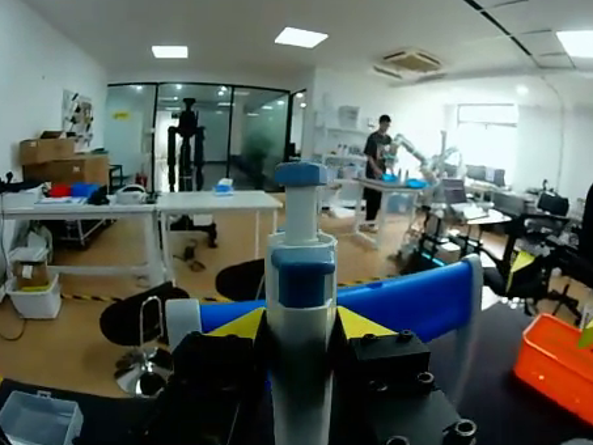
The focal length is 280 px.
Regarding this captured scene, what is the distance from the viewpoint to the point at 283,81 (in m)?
5.394

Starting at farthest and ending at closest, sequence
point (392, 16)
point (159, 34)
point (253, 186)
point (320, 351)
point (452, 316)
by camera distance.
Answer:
point (253, 186) → point (159, 34) → point (392, 16) → point (452, 316) → point (320, 351)

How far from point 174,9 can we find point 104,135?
354.3 centimetres

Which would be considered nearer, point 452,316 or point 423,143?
point 452,316

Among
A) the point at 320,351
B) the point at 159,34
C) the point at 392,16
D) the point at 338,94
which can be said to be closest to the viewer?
the point at 320,351

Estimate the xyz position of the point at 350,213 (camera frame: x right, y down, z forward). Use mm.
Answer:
(881, -135, 4513)

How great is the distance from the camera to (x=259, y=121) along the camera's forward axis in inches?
219.27

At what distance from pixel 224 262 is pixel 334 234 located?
154.4 centimetres

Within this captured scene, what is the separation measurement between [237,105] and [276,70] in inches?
44.25

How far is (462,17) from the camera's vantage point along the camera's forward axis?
1.789m

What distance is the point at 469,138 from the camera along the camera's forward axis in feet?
16.347

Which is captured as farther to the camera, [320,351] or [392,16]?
[392,16]

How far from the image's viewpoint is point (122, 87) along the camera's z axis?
4383mm

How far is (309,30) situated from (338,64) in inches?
57.39

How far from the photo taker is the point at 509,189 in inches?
160.72

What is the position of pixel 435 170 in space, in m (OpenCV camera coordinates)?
(1.476, -0.534, 2.663)

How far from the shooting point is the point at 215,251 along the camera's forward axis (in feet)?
9.216

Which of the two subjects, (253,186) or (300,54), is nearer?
(300,54)

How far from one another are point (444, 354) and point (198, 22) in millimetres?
3743

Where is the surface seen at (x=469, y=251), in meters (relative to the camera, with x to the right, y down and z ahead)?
(1.631, 0.302, 2.264)

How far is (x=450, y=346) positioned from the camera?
48.4 cm

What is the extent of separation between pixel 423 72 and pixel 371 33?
1.575m

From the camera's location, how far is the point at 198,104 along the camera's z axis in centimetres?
505.9
